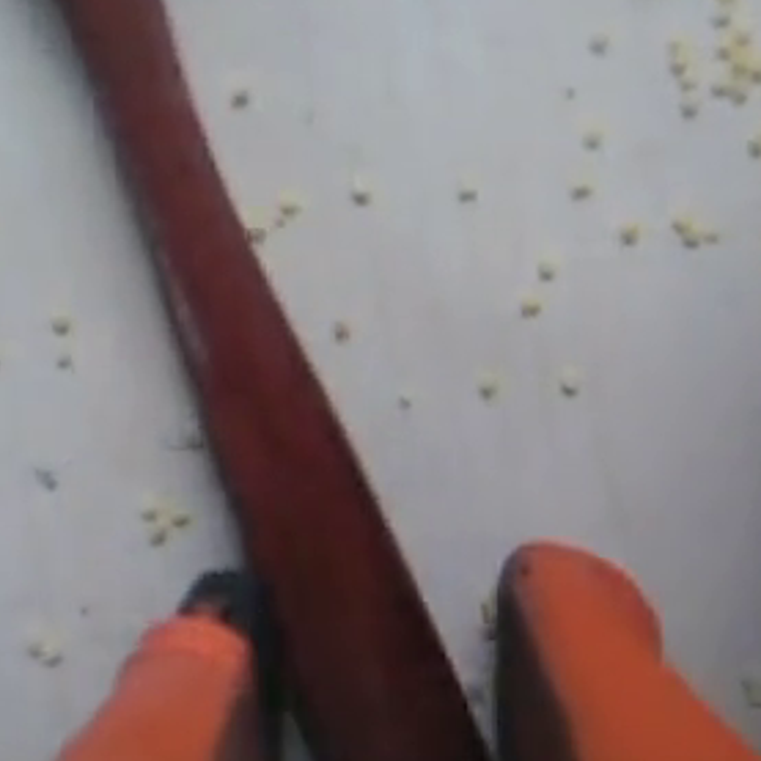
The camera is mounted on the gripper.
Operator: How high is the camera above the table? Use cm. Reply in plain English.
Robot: The camera is at 11.6 cm.
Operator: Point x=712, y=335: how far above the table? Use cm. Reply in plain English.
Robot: Its height is 0.0 cm.
